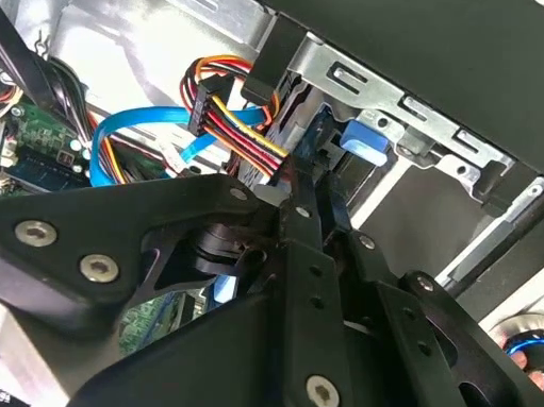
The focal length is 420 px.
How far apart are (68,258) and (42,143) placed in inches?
10.60

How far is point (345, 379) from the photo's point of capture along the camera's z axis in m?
0.069

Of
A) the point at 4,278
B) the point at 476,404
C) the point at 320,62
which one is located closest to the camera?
the point at 4,278

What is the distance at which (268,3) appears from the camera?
11.0 cm

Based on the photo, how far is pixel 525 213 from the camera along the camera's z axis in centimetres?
14.8

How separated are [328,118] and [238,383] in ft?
0.346

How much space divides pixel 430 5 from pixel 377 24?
0.014 m

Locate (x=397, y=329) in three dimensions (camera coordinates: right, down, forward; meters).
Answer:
(0.027, 0.027, 0.089)

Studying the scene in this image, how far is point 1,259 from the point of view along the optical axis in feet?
0.219

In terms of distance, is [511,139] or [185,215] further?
[511,139]

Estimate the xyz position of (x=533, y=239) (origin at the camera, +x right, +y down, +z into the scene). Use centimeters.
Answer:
(9.4, 1.3, 14.8)

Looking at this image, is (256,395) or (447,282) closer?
(256,395)

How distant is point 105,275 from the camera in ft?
0.238

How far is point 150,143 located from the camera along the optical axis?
28.5 centimetres

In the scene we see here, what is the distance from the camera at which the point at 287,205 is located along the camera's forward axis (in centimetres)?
12.2

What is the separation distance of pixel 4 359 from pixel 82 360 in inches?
0.59

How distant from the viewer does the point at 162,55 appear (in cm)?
28.6

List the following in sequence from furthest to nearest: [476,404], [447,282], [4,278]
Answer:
[447,282]
[476,404]
[4,278]

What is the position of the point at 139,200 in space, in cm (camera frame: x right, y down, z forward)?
(-2.9, -0.1, 9.5)

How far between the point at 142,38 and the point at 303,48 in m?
0.197

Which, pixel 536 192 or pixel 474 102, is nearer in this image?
pixel 474 102

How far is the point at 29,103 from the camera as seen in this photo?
0.289 m
